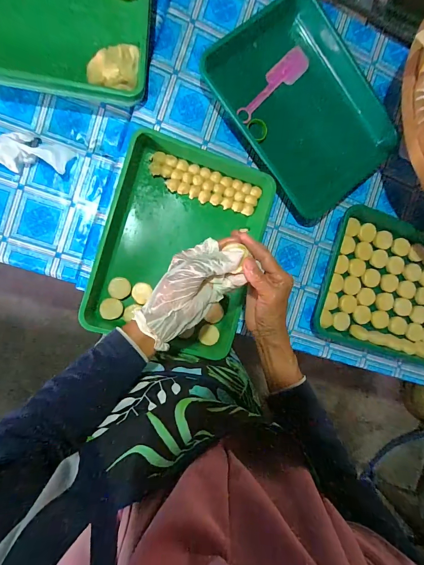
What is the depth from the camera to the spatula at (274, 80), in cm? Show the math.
Opposite edges: (238, 115), (302, 50)
Real span across the view ≈ 18.0 cm
Apparent span = √((302 - 238)² + (115 - 50)²) = 91 px
Focal length ≈ 290 px
Distance from the camera = focal length × real span / apparent span = 290 × 18.0 / 91 = 57.4 cm
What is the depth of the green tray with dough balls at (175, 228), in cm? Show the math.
Opposite edges: (158, 131), (96, 333)
Real span across the view ≈ 39.2 cm
Apparent span = √((158 - 96)² + (333 - 131)²) = 211 px
Distance from the camera = focal length × real span / apparent span = 290 × 39.2 / 211 = 53.9 cm
